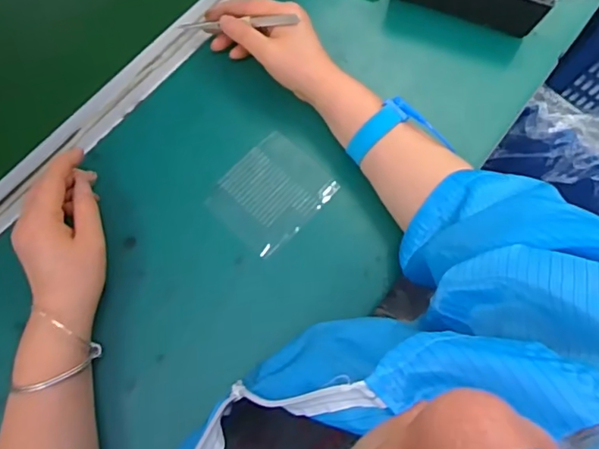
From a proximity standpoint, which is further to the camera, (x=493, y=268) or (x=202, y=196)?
(x=202, y=196)

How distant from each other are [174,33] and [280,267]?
264 millimetres

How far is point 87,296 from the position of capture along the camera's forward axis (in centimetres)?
41.3

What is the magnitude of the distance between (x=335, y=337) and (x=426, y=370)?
4.73 inches

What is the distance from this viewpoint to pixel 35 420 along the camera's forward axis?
38.0cm

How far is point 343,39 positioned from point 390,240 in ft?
0.722

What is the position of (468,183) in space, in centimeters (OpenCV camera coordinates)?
(14.2, -3.4, 44.6)

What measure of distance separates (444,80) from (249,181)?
0.242 m

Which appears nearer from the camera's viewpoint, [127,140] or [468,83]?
[127,140]

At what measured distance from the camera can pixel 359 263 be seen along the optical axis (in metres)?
0.501

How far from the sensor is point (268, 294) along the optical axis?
1.623 feet

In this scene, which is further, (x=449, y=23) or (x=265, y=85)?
(x=449, y=23)

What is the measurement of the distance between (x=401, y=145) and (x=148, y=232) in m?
0.243

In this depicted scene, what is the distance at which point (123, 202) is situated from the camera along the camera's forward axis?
48.3cm

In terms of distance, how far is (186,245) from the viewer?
19.23 inches

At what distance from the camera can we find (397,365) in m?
0.244

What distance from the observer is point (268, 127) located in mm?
531

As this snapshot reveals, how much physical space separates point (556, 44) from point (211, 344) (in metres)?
0.492

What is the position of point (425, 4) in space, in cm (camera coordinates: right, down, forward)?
(14.0, -24.5, 59.3)

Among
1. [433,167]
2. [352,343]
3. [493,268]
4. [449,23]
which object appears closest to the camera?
[493,268]

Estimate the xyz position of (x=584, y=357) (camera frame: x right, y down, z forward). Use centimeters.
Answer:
(12.8, 6.0, 23.9)

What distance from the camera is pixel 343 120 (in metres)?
0.497

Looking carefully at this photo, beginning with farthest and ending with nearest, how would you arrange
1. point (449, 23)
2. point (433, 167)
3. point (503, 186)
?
point (449, 23), point (433, 167), point (503, 186)
